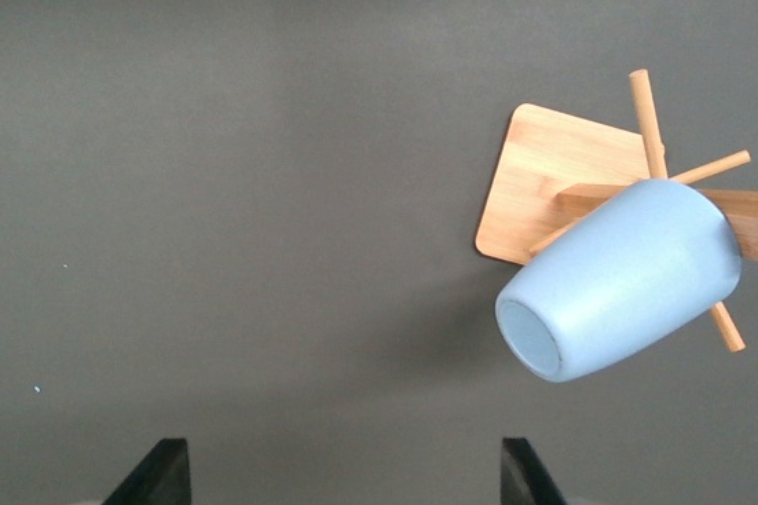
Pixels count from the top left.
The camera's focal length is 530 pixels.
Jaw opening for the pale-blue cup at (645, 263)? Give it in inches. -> About 2.7 in.
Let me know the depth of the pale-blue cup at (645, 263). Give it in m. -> About 0.254 m.
